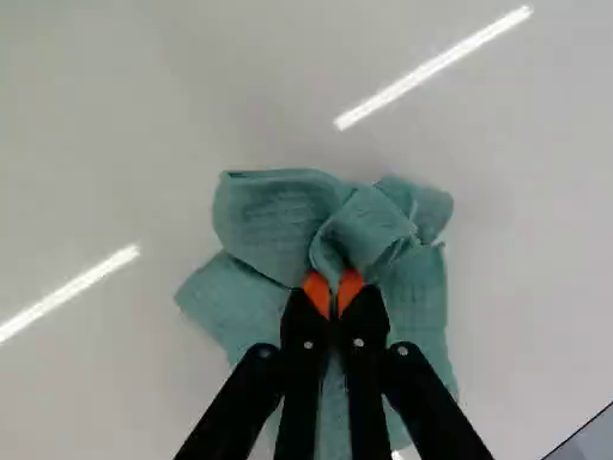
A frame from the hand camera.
From where the picture was taken, the surface at (13, 29) is about 27 centimetres away.
Relative to the surface at (395, 357), the green towel seen at (263, 219) is further back by 5 centimetres.
The surface at (153, 356) is at a depth of 22 centimetres.
The surface at (32, 201) sits 24 centimetres from the camera.
The camera is separated from the surface at (508, 13) by 22 centimetres.
Of the surface at (18, 308) and the surface at (570, 370), the one nearer the lens is the surface at (570, 370).
